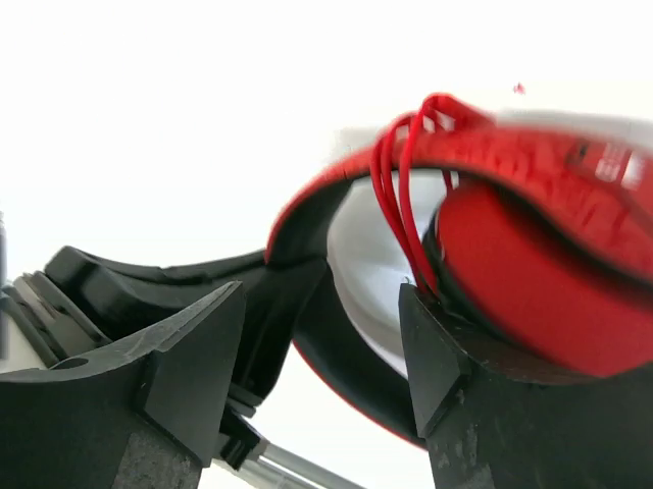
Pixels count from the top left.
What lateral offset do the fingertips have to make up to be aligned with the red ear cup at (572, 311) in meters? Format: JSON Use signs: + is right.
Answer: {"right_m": 0.068}
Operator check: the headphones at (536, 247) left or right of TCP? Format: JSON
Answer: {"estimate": "right"}
